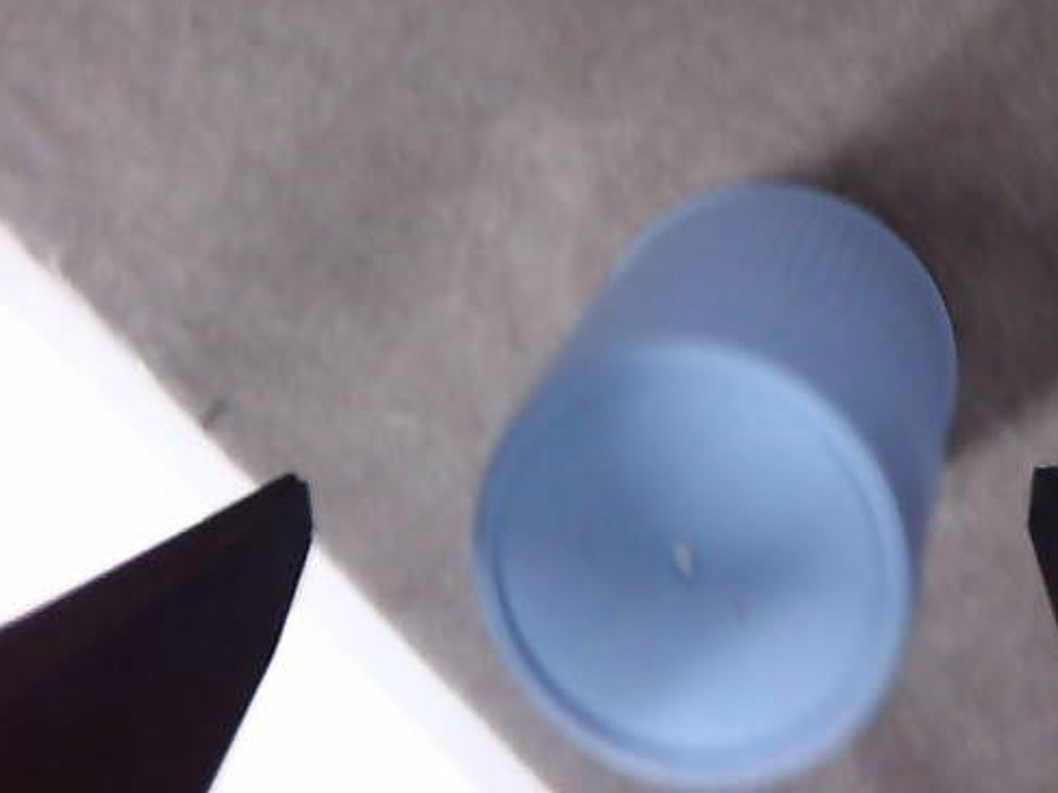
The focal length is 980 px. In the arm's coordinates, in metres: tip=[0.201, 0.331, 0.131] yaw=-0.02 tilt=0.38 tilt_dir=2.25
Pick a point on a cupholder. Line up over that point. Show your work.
Cupholder: pixel (707, 533)
Going straight down, the gripper lands at: (677, 503)
Offset right in the picture ≈ 0.005 m
Offset up in the picture ≈ -0.002 m
Picture right, in the arm's axes = (cos(yaw), sin(yaw)) = (cos(-0.02), sin(-0.02)) = (1.000, -0.020)
Picture up, in the arm's axes = (-sin(yaw), cos(yaw)) = (0.020, 1.000)
Move = offset right * picture right + offset up * picture up = 0.005 * (1.000, -0.020) + (-0.002) * (0.020, 1.000) = (0.005, -0.002) m
Goal = tip + move = (0.201, 0.331) + (0.005, -0.002) = (0.206, 0.329) m
Distance to move = sqrt(0.005^2 + (-0.002)^2) = 0.005 m
Already lined up (within 0.02 m)? 0.005 < 0.02, so yes
